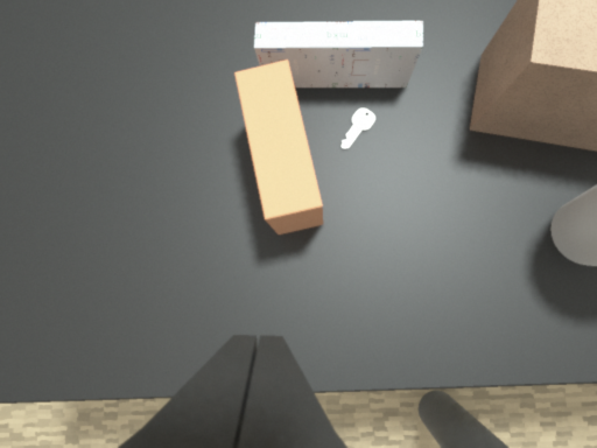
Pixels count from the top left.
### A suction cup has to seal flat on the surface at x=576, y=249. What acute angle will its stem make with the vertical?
about 82 deg

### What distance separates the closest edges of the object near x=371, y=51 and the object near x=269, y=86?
about 19 mm

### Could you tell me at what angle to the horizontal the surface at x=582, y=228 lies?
about 83 deg

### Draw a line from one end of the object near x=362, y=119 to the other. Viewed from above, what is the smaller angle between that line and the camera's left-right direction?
about 54 deg

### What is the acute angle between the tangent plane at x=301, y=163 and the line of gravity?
about 90 deg

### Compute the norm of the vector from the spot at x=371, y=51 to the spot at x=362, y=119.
about 61 mm

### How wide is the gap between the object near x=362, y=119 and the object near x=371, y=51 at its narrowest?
about 21 mm

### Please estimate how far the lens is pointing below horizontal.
about 80 deg

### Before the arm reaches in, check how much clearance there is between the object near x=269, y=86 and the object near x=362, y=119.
about 31 mm

